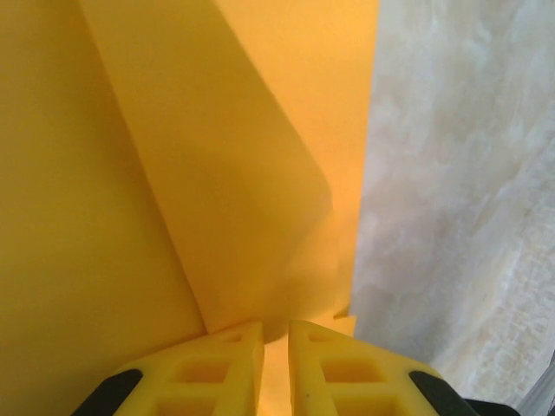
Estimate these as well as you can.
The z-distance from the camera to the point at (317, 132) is three inches.
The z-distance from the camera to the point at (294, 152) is three inches.
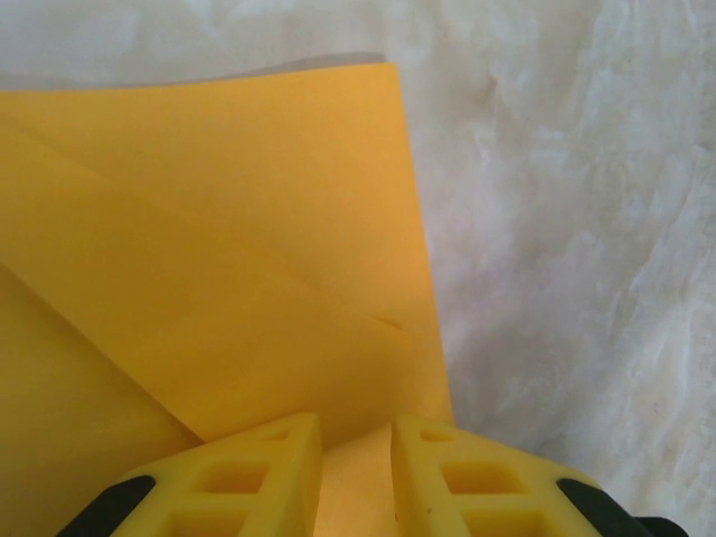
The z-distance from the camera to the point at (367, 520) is four inches.
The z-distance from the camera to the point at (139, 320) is three inches.
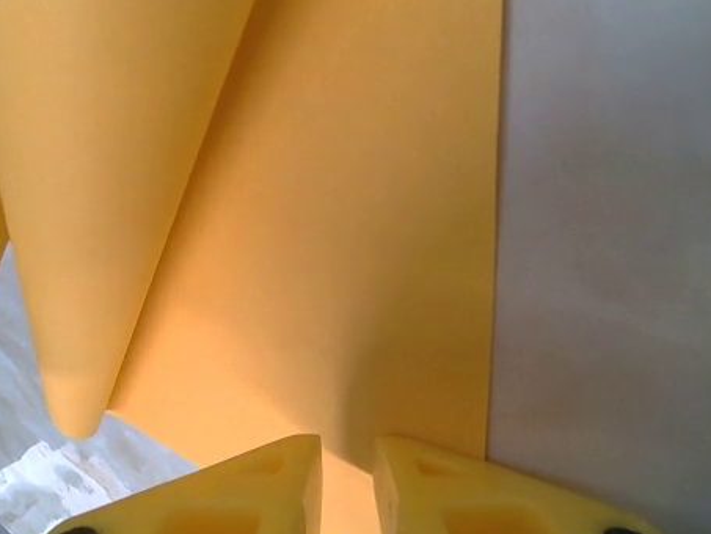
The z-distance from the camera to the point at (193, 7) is two inches.
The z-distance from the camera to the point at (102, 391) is four inches.
